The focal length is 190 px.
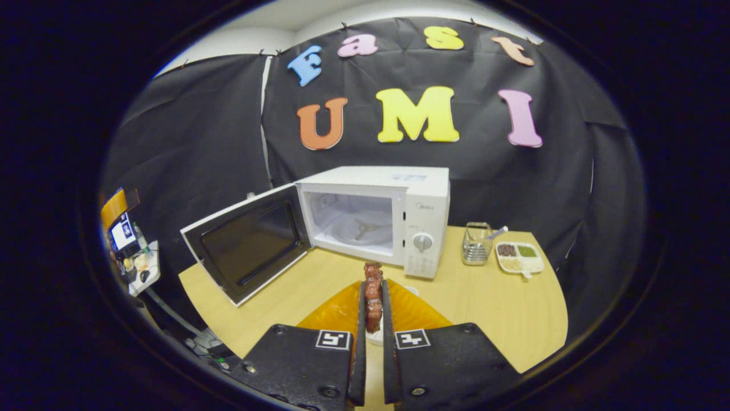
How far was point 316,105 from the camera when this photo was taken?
799 millimetres

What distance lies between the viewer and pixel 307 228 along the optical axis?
1.863ft

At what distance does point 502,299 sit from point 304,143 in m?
1.138

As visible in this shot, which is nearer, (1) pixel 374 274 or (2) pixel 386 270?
(1) pixel 374 274

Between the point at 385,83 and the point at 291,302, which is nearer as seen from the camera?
the point at 291,302

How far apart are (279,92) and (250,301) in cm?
127.1

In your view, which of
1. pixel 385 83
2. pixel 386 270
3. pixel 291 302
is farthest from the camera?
pixel 385 83

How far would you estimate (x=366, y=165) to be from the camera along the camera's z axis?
0.852 metres

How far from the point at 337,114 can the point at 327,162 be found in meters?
0.295

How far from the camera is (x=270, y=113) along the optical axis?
0.940 metres

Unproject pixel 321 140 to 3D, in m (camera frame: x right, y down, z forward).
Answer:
(-0.242, -0.410, 0.870)

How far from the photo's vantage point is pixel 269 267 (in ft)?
1.433

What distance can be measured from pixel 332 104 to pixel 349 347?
99.0cm

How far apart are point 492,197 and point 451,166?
239 mm

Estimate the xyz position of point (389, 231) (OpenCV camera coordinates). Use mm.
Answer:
(70, 80, 590)

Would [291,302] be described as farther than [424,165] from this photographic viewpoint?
No

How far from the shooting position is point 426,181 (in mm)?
417

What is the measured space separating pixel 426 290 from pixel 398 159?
624 mm

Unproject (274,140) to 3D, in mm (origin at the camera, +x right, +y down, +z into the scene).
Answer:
(-616, -513, 998)

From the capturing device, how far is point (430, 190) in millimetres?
351

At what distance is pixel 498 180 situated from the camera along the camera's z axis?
617mm

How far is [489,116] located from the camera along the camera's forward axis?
0.534 metres

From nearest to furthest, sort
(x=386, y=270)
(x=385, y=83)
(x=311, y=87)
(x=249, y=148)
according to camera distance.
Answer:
(x=386, y=270) → (x=385, y=83) → (x=311, y=87) → (x=249, y=148)
